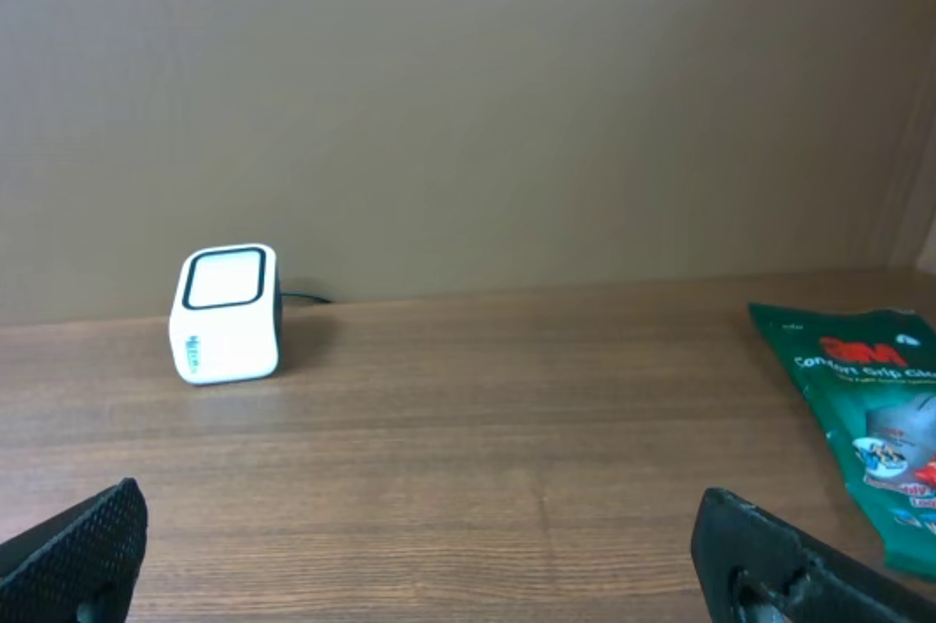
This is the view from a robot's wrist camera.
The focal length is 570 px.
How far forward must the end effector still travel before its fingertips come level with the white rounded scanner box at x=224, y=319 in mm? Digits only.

367

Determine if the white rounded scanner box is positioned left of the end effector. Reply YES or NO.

YES

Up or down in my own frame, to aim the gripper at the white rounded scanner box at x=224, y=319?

down

